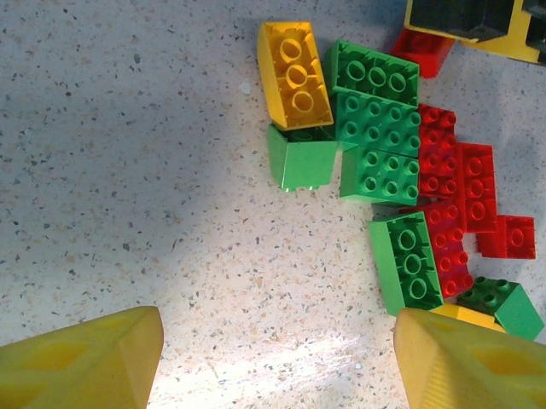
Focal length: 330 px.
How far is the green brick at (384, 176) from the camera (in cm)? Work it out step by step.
Physical span: about 5.1 cm
Endpoints: (341, 171), (417, 181)
Span in pixels = sqrt((417 - 341)^2 + (181 - 171)^2) = 77 px
Depth = focal length * physical span / span in pixels = 330 * 5.1 / 77 = 21.9 cm
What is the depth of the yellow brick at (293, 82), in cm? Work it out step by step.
Physical span: about 6.3 cm
Endpoints: (281, 22), (303, 127)
Span in pixels = sqrt((303 - 281)^2 + (127 - 22)^2) = 107 px
Depth = focal length * physical span / span in pixels = 330 * 6.3 / 107 = 19.4 cm
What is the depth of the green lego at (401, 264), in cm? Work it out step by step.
Physical span: about 3.7 cm
Endpoints: (378, 270), (433, 258)
Span in pixels = sqrt((433 - 378)^2 + (270 - 258)^2) = 56 px
Depth = focal length * physical span / span in pixels = 330 * 3.7 / 56 = 21.8 cm
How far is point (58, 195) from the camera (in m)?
0.168
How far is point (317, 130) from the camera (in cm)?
19.9
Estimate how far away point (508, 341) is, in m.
0.070
